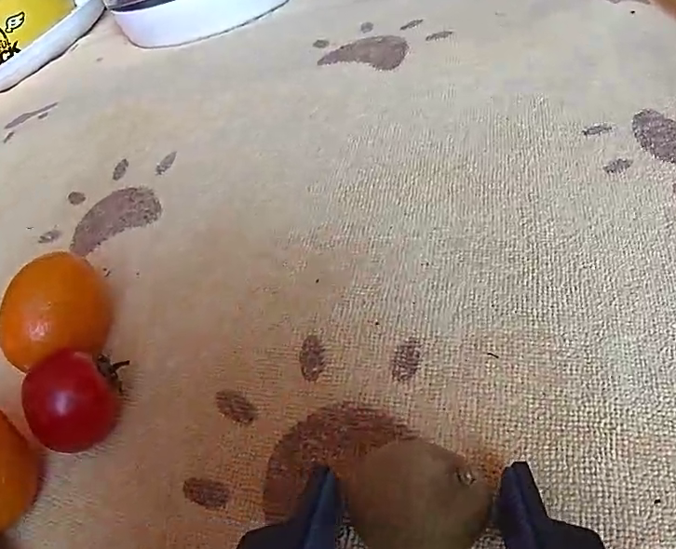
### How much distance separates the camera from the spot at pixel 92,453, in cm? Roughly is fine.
15

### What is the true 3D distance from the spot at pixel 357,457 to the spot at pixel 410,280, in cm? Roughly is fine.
6

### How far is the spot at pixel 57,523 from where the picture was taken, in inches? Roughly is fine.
5

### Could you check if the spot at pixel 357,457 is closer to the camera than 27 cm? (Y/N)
Y

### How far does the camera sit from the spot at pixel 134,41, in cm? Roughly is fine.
38

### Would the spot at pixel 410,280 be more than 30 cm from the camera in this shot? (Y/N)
N

